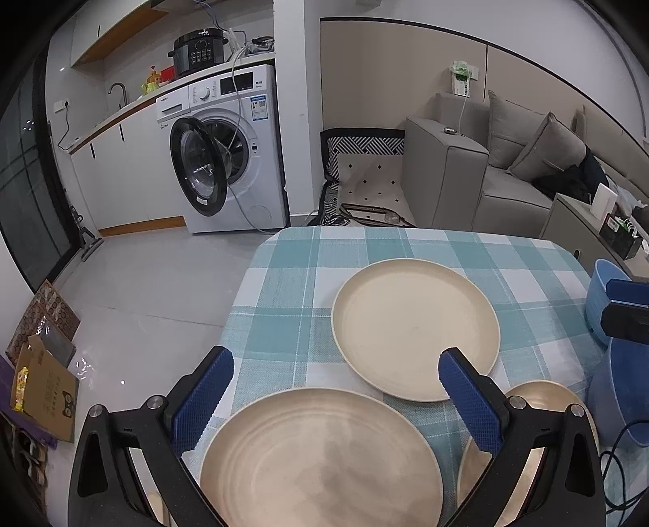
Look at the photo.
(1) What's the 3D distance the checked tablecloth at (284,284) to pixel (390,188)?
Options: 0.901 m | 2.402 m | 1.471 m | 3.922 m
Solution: 1.471 m
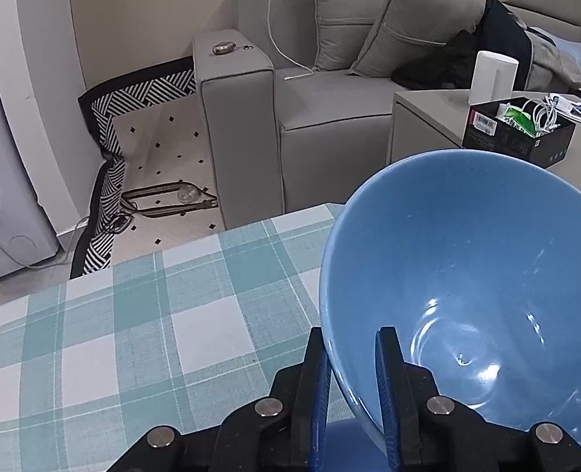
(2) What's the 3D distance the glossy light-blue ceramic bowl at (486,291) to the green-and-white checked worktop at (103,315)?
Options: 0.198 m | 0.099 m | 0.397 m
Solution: 0.397 m
